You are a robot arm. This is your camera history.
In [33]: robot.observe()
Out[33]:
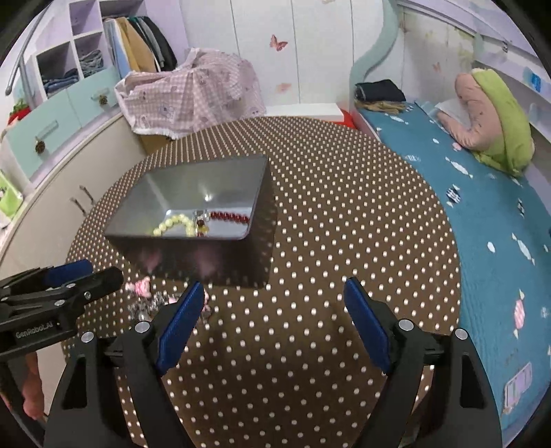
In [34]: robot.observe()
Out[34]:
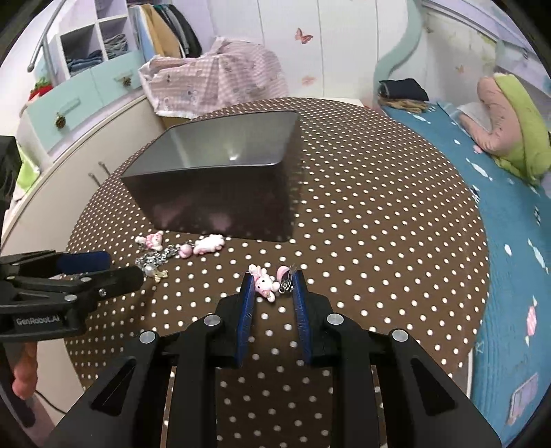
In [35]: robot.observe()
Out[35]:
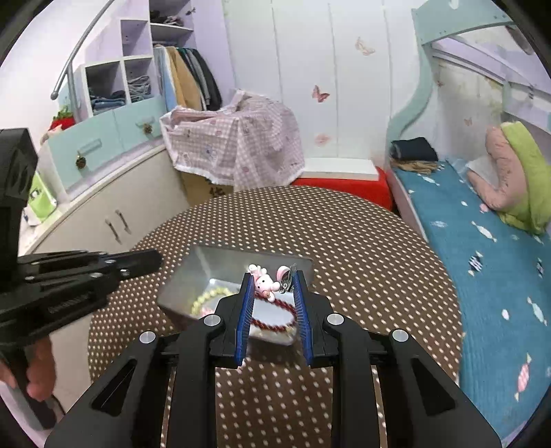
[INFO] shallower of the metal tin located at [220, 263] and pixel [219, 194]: The metal tin located at [220, 263].
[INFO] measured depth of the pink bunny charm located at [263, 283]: 13 cm.
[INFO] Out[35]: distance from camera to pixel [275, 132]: 114 cm.
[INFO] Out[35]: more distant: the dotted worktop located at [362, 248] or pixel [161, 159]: Pixel [161, 159].
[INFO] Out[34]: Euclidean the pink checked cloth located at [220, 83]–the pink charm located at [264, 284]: 90 cm.
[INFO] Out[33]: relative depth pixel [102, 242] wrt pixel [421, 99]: -88 cm.
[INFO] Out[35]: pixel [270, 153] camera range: 109 cm.
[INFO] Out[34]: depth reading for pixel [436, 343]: 9 cm.
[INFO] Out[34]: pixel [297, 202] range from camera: 18 cm.
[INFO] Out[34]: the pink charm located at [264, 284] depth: 13 cm.
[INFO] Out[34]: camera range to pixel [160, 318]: 13 cm.
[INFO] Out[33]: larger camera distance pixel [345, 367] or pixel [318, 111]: Pixel [318, 111].
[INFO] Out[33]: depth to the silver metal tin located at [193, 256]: 15 cm.
